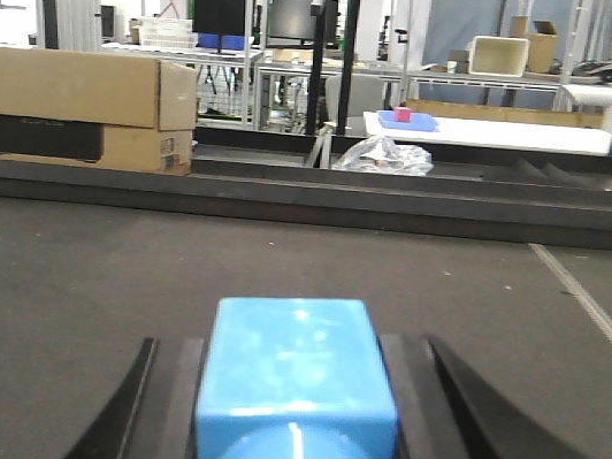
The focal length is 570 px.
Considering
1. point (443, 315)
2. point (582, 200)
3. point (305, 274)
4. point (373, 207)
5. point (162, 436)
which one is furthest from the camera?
point (582, 200)

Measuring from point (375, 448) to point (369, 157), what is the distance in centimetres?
169.5

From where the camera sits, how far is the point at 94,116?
3.495ft

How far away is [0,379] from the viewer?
599mm

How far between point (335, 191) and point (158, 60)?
403 millimetres

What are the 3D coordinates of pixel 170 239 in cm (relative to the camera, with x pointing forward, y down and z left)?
(97.0, 1.8, 23.2)

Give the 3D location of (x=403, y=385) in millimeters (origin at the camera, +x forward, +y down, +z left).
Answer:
(95, 26, -16)

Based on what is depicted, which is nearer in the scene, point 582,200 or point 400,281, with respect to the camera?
point 400,281

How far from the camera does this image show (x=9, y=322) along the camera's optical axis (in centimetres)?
69.8

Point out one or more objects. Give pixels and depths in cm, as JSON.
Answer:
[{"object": "light blue block", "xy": [295, 364], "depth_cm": 9.3}, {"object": "belt", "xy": [37, 266], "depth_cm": 84.4}]

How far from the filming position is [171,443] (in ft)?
0.263

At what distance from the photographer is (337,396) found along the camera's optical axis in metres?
0.087

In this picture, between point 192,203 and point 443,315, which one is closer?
point 443,315

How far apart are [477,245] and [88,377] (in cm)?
70.5

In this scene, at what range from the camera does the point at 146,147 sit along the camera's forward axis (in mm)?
1084

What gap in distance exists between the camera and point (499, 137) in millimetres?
2217

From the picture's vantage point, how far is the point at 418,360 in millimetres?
101

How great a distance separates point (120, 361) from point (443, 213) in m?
0.650
